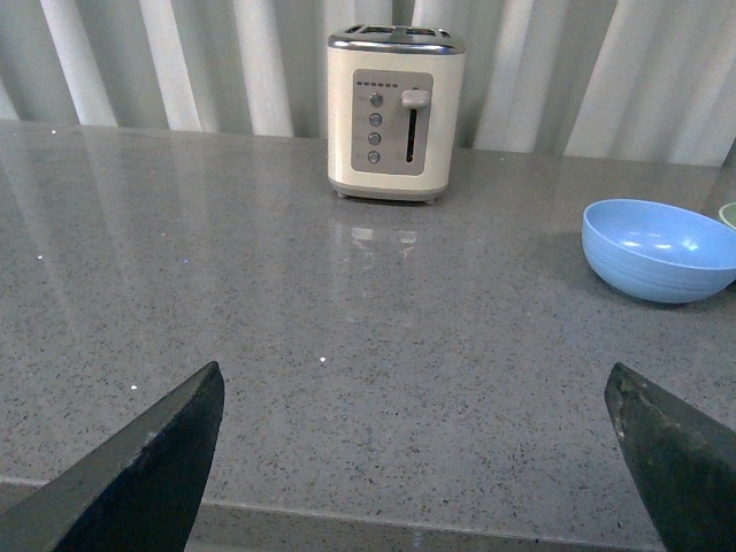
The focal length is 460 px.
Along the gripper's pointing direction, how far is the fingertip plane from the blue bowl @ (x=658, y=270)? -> Approximately 24.0 centimeters.
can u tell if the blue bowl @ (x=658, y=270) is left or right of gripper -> Right.
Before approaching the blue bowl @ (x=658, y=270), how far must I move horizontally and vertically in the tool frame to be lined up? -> Right by 22.2 centimeters and down by 10.3 centimeters.
